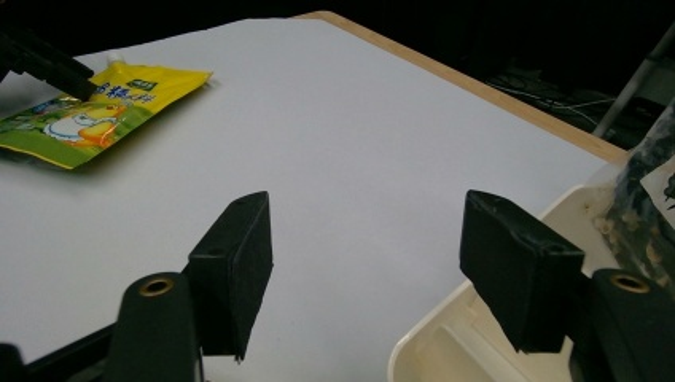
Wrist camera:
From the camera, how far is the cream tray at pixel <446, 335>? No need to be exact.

It's roughly 16 centimeters from the lens.

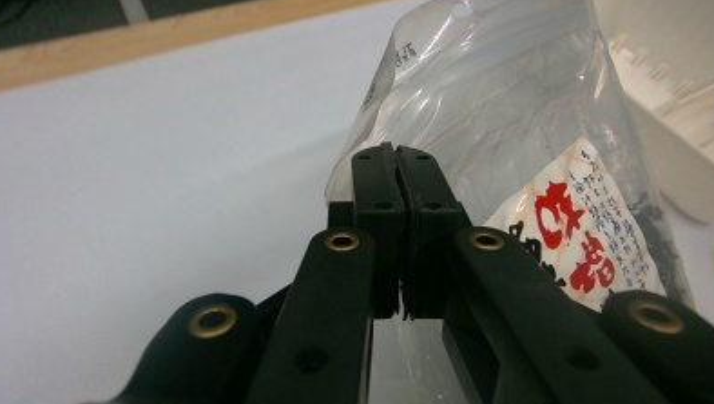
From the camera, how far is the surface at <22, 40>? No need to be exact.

It's roughly 128 centimeters from the lens.

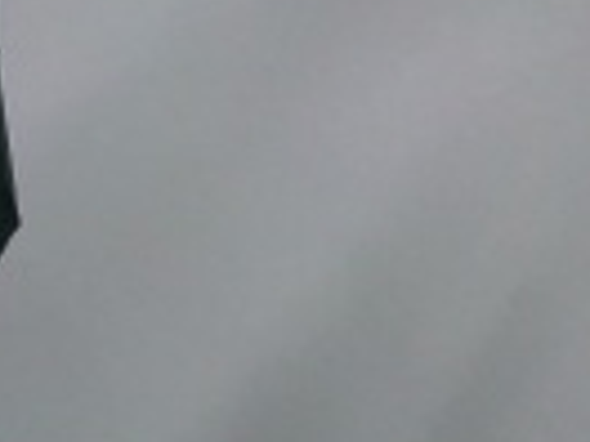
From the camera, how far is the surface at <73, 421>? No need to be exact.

It's roughly 20 centimeters from the lens.

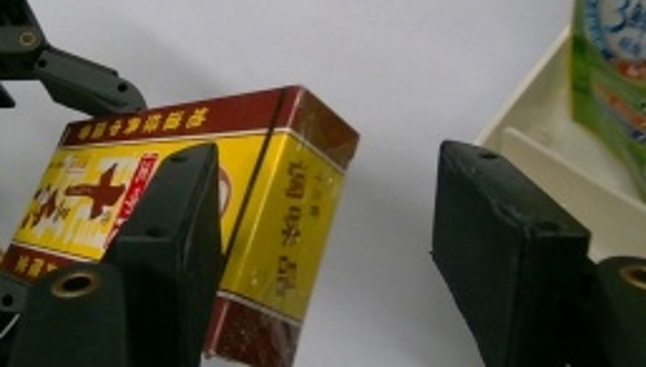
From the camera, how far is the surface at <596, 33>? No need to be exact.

It's roughly 20 centimeters from the lens.

